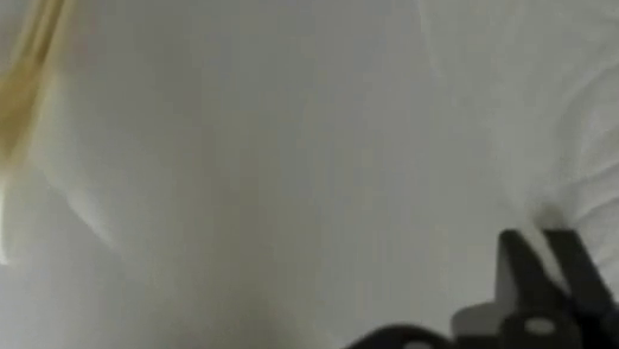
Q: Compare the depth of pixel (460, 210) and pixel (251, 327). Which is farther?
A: pixel (251, 327)
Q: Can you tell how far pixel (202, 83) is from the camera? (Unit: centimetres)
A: 21.9 centimetres
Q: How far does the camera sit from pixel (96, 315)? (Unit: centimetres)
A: 25.2 centimetres
